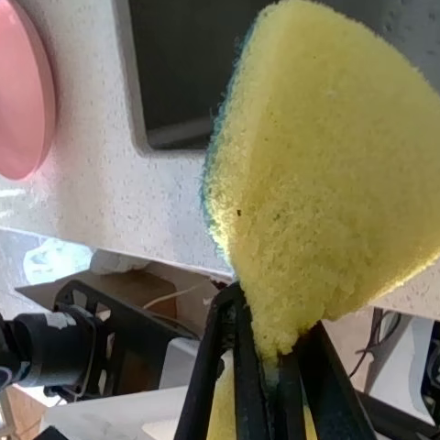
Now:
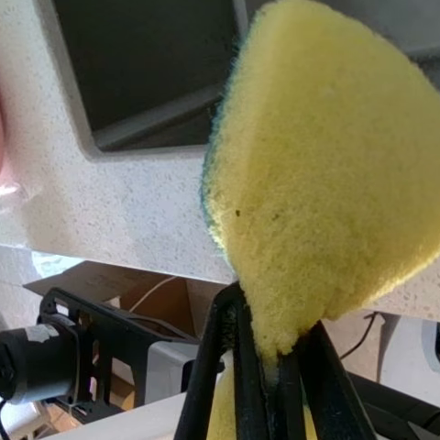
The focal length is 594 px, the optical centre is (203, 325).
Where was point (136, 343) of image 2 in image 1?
[154, 337]
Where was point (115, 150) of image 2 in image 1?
[169, 148]
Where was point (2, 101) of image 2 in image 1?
[59, 93]
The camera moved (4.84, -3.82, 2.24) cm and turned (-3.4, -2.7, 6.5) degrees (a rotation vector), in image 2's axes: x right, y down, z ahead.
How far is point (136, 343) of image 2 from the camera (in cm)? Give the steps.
In image 1: (154, 337)
Lens distortion: small
With the camera's turn undone = (154, 337) rotated by (3.4, 2.7, -6.5) degrees = (182, 306)
Shift in x = 182 - 136 = 46 px
Pixels from centre = 182 - 203 = -21 px
Depth = (focal length * move right - pixels from centre * move ahead) / shift = (594 * 4.84 - (-21) * 2.24) / 46 = (2874.96 - (-47.04)) / 46 = 2922 / 46 = 63.5 cm
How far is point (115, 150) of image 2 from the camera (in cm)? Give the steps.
In image 1: (169, 148)
Lens distortion: small
With the camera's turn undone = (169, 148) rotated by (3.4, 2.7, -6.5) degrees = (174, 113)
Shift in x = 174 - 115 = 59 px
Pixels from centre = 174 - 203 = -29 px
Depth = (focal length * move right - pixels from centre * move ahead) / shift = (594 * 4.84 - (-29) * 2.24) / 59 = (2874.96 - (-64.96)) / 59 = 2939.92 / 59 = 49.8 cm
